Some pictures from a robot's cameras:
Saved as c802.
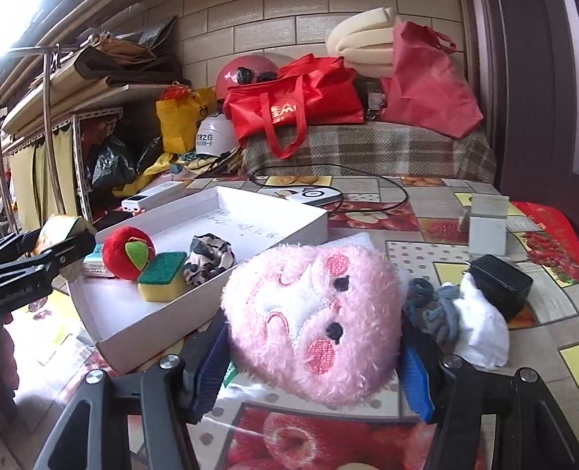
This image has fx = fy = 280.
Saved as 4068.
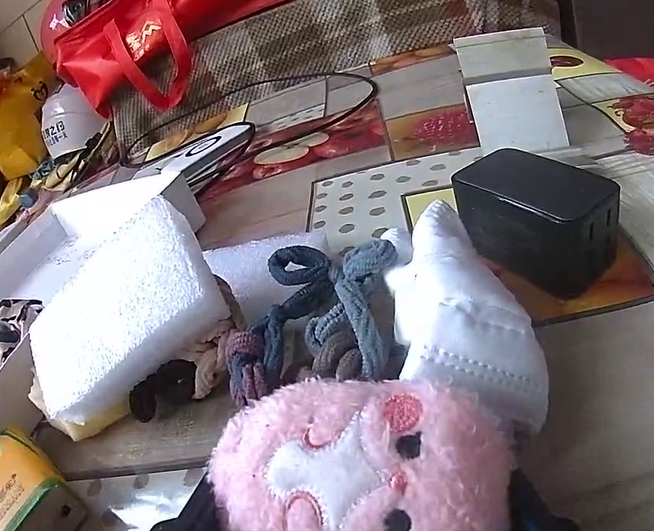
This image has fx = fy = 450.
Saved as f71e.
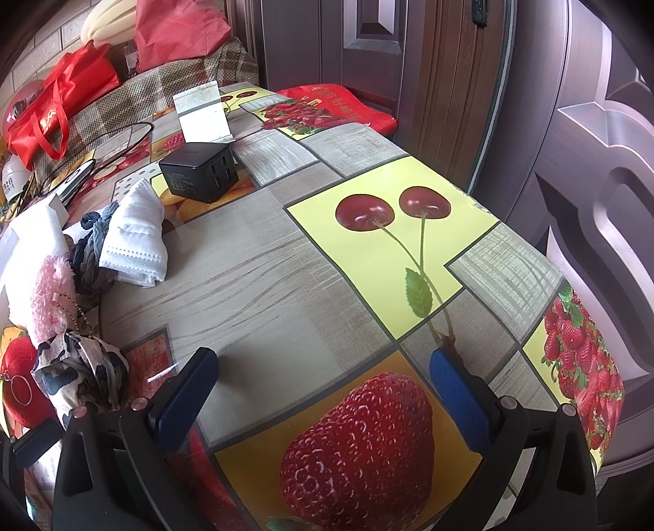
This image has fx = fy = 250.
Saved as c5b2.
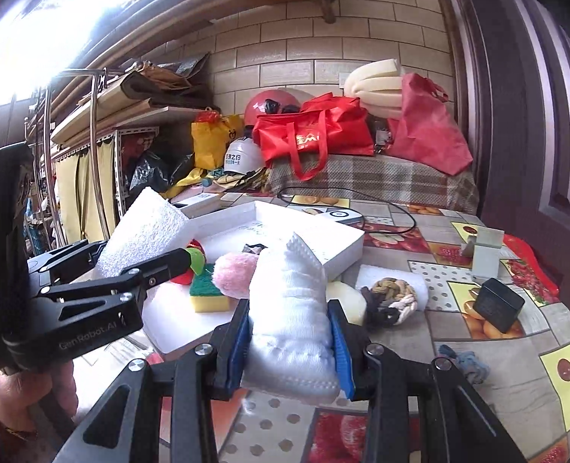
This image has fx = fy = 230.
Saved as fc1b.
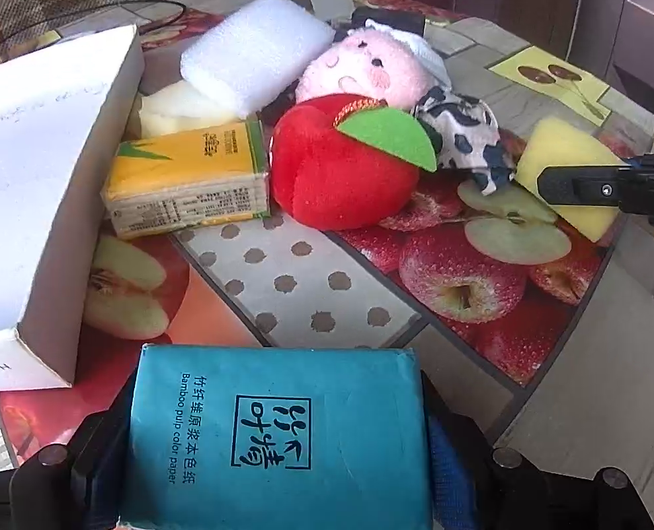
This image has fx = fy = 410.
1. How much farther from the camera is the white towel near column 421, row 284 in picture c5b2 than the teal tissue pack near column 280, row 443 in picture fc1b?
0.154 metres
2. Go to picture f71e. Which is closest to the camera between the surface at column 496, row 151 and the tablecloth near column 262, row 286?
The tablecloth near column 262, row 286
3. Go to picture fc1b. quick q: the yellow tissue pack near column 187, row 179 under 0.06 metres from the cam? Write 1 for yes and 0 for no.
0
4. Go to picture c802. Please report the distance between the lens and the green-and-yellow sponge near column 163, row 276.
0.255 metres
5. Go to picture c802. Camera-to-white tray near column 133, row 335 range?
0.183 metres
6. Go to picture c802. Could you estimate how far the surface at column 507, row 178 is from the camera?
0.587 metres
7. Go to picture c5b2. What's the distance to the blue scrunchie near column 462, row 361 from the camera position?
0.141 metres
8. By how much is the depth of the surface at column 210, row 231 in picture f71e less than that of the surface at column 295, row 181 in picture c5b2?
0.624 metres
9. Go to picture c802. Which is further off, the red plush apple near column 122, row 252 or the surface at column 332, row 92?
The surface at column 332, row 92
